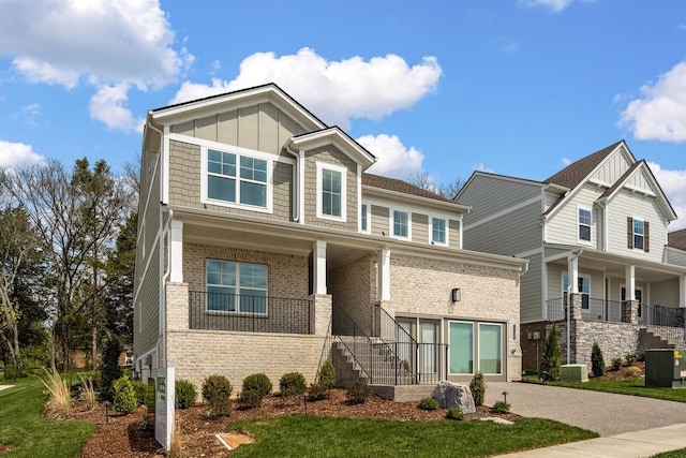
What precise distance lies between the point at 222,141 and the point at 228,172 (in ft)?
3.05

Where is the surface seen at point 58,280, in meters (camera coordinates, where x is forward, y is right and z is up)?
(40.56, -17.29, -3.13)

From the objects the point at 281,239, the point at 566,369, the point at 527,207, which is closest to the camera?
the point at 281,239

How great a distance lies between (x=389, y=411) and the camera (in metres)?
13.1

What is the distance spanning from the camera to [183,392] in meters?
14.2

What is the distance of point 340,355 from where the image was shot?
16.7 metres

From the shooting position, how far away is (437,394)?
45.6ft

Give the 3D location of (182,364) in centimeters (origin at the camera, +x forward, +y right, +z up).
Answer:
(1512, -363, -306)

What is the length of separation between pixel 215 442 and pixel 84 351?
35298mm

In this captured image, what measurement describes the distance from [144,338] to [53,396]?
700 cm

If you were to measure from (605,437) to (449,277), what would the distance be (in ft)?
30.2

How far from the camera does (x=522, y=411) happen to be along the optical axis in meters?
14.0

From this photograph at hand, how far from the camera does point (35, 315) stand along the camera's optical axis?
143ft

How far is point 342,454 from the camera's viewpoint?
9781 mm

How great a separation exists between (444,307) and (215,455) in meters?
11.3

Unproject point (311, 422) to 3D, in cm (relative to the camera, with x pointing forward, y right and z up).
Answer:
(1191, -56, -344)

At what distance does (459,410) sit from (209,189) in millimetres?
9235

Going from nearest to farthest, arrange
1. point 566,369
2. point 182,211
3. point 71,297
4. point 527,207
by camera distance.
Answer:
point 182,211, point 566,369, point 527,207, point 71,297

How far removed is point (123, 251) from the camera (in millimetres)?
40781

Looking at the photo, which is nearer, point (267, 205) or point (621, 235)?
point (267, 205)

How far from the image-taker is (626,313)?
27.1 metres

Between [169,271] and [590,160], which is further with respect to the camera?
[590,160]

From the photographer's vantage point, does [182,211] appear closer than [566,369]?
Yes
